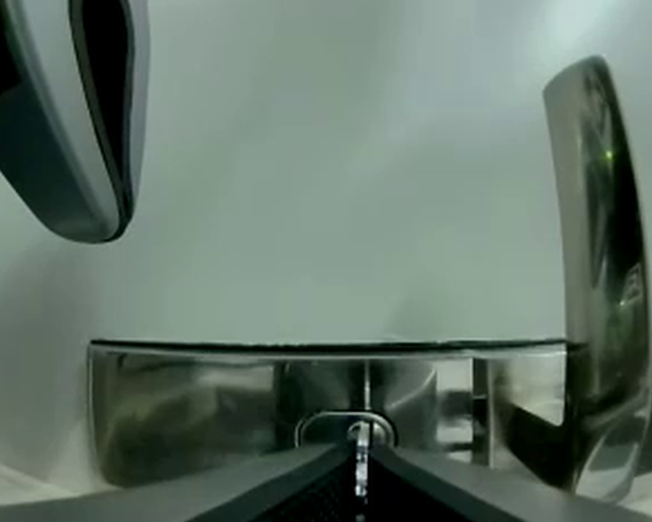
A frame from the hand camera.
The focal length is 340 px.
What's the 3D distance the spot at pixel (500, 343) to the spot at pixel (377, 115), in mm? approx 125 mm
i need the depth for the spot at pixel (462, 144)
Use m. The spot at pixel (462, 144) sits about 0.153 m away.
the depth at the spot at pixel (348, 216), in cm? Somewhere near 15.4 cm.
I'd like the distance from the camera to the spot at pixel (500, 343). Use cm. Roughly 13.5 cm.
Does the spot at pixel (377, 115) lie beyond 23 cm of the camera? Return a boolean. false
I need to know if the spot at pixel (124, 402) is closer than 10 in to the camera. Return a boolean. true
